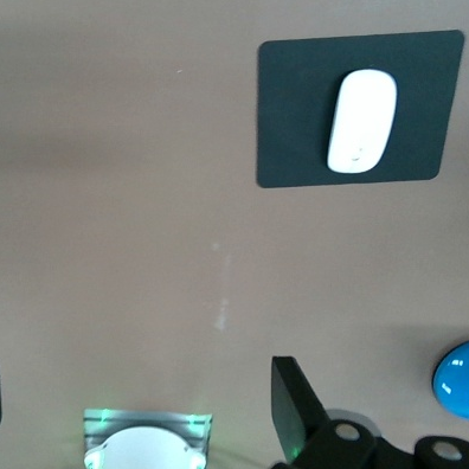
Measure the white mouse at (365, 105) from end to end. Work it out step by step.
True span: about 10.8 cm
Edge pixels: (354, 171), (372, 70)
Apparent span = sqrt((372 - 354)^2 + (171 - 70)^2) = 103 px
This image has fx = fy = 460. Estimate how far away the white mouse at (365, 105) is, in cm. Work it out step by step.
Distance from the camera = focal length * true span / apparent span = 460 * 10.8 / 103 = 48.2 cm
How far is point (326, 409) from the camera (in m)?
0.679
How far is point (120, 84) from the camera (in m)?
0.481
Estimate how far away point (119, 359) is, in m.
0.642
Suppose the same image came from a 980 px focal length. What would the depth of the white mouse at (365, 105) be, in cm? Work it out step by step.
Distance from the camera = focal length * true span / apparent span = 980 * 10.8 / 103 = 102.8 cm
